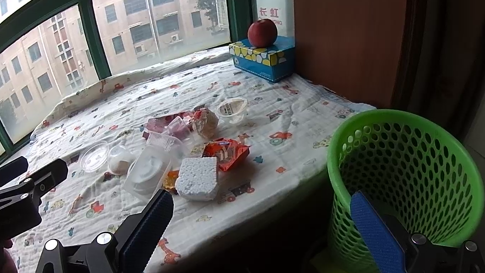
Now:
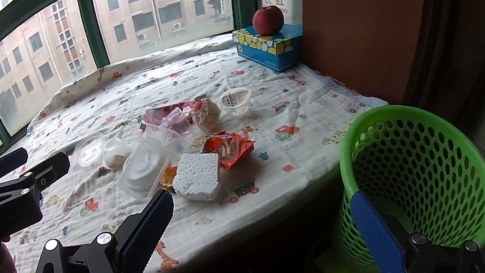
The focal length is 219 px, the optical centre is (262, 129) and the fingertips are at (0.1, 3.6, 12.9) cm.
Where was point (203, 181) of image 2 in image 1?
[203, 182]
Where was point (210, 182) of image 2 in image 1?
[209, 182]
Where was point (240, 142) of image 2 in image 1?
[236, 147]
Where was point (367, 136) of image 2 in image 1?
[355, 139]
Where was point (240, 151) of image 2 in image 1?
[237, 155]
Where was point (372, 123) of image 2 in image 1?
[359, 126]
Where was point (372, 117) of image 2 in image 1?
[359, 120]
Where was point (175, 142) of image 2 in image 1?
[176, 148]
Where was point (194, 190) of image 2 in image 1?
[195, 190]
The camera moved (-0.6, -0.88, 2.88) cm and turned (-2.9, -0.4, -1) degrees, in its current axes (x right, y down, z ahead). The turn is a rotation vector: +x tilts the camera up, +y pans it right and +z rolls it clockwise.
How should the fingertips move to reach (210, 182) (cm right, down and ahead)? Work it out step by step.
Match in image 1: (209, 182)
Lens distortion: too large to triangulate
Depth ≈ 26.9 cm
Right of the camera ≈ -6.6 cm
Down from the camera ≈ 6.7 cm
Offset = (right, down, depth) - fingertips = (-6.6, 6.7, 26.9) - (0.1, 3.6, 12.9) = (-6.7, 3.1, 14.0) cm
Between the fingers? no
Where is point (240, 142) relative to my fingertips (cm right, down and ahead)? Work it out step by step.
Match in image 1: (236, 147)
Lens distortion: small
With the camera's turn undone = (236, 147) rotated by (2.9, 0.4, 1) degrees = (237, 135)
Disparity in y = 135 - 142 = -7 px, too small to triangulate
Depth ≈ 32.6 cm
Right of the camera = (x - centre x) × depth / focal length = (240 - 262) × 32.6 / 219 = -3.3 cm
Down from the camera = (y - centre y) × depth / focal length = (142 - 129) × 32.6 / 219 = 1.9 cm
Offset = (right, down, depth) - fingertips = (-3.3, 1.9, 32.6) - (0.1, 3.6, 12.9) = (-3.4, -1.7, 19.7) cm
Between the fingers? no
